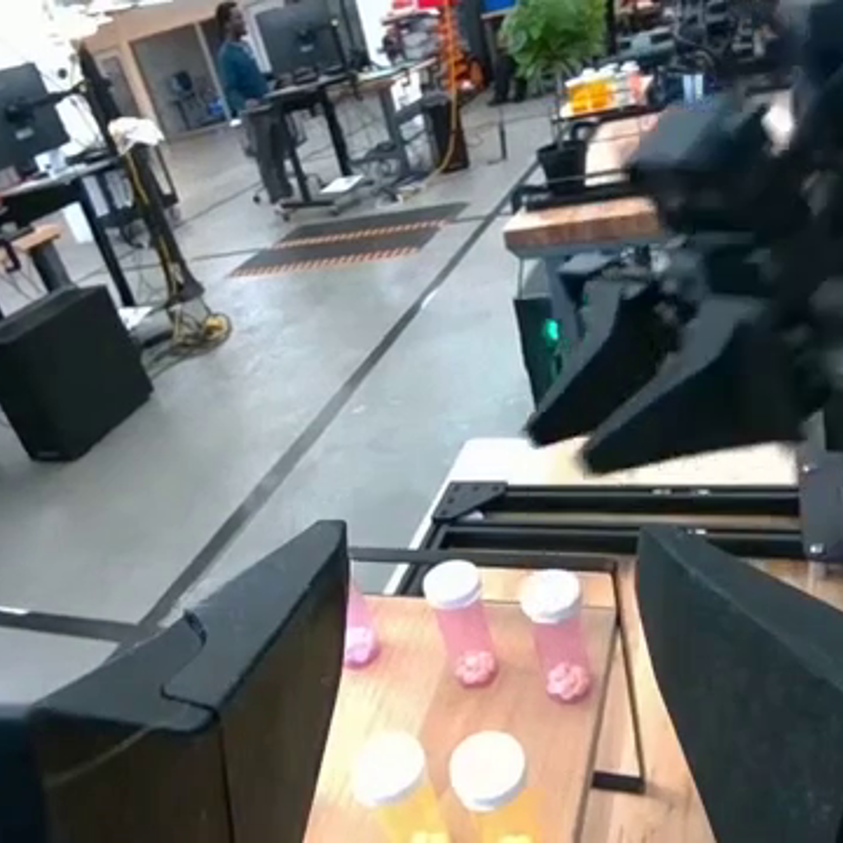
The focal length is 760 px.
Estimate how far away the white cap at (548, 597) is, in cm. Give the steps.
True size ≈ 2.5 cm
Edges: (521, 597), (579, 597)
Size in pixels = 579 - 521 = 58 px
Distance from the camera = focal length × true size / size in pixels = 760 × 2.5 / 58 = 32.8 cm
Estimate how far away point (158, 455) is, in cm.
287.9
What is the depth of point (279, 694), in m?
0.070
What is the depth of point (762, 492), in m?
0.631
